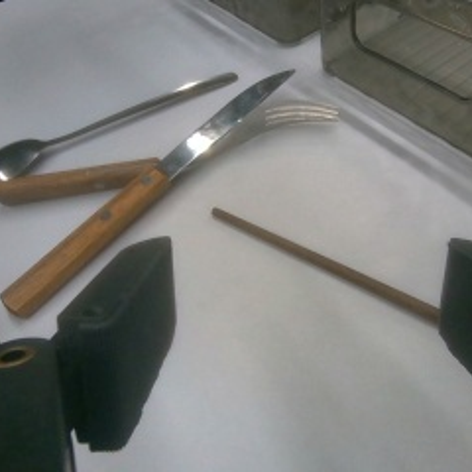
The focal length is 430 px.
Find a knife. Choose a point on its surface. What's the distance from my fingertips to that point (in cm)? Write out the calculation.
Where the fingertips would meet: pixel (302, 261), depth ≈ 11.2 cm
Knife: pixel (48, 276), depth ≈ 20.0 cm
Ahead = object depth - fingertip depth = 20.0 - 11.2 = 8.8 cm
Right of the fingertips ≈ -11.3 cm
Down from the fingertips ≈ 1.2 cm
Total distance = √(ahead² + right² + down²) = √(8.8² + (-11.3)² + 1.2²) = 14.4 cm
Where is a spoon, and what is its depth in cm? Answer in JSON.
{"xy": [10, 162], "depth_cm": 26.2}
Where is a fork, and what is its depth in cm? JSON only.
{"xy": [83, 181], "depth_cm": 23.7}
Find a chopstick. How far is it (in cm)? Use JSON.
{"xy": [368, 284], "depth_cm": 18.8}
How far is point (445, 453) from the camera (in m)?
0.149
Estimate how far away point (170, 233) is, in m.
0.221
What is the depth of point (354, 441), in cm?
15.5
